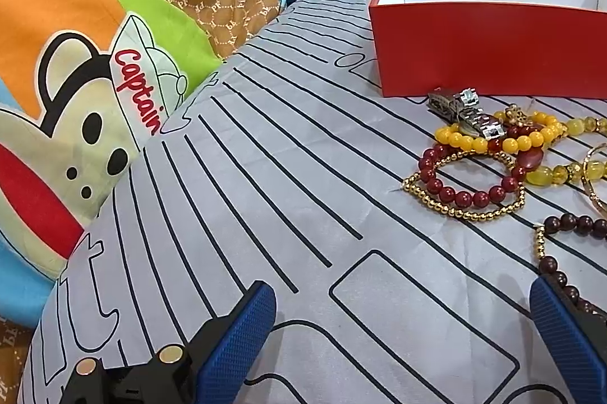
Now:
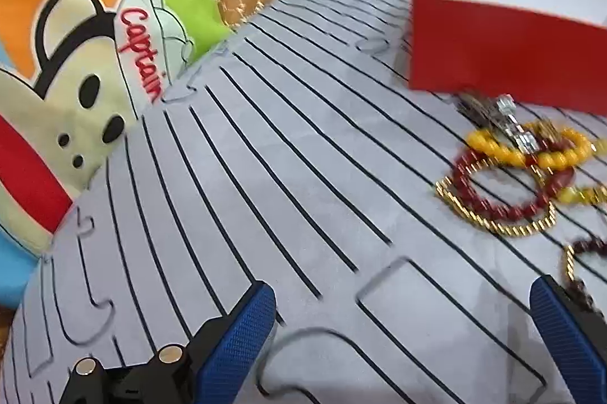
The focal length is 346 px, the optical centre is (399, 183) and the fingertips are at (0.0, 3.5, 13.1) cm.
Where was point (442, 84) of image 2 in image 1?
[413, 88]
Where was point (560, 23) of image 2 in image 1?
[529, 13]
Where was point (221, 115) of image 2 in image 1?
[212, 139]
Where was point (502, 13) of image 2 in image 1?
[468, 11]
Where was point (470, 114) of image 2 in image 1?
[440, 111]
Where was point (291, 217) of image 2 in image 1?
[273, 224]
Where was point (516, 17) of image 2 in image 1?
[483, 13]
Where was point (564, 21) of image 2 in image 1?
[532, 10]
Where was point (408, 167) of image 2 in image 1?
[379, 168]
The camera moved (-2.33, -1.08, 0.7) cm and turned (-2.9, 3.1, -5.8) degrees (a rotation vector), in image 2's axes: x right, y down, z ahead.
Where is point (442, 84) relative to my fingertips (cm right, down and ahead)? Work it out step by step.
In image 1: (413, 88)
Lens distortion: small
With the camera's turn undone = (413, 88) rotated by (2.9, -3.1, 5.8) degrees = (405, 70)
Shift in x = 405 - 442 = -37 px
Pixels from centre = 405 - 399 = 6 px
Depth = (focal length · move right - pixels from centre · move ahead) / shift = (346 · (-2.33) - 6 · 0.7) / (-37) = (-806.18 - 4.2) / (-37) = -810.38 / (-37) = 21.9 cm
Right of the camera ≈ 2.8 cm
Down from the camera ≈ -6.5 cm
Offset = (right, down, depth) - fingertips = (2.8, -6.5, 21.9) - (0.0, 3.5, 13.1) = (2.8, -10.0, 8.8) cm
Would the fingertips close on that exact spot? no
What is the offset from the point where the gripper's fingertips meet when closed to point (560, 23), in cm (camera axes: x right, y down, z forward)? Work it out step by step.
In image 1: (529, 13)
Lens distortion: too large to triangulate
Depth ≈ 16.5 cm
Right of the camera ≈ 9.1 cm
Down from the camera ≈ -9.0 cm
Offset = (right, down, depth) - fingertips = (9.1, -9.0, 16.5) - (0.0, 3.5, 13.1) = (9.1, -12.5, 3.4) cm
Would the fingertips close on that exact spot? no
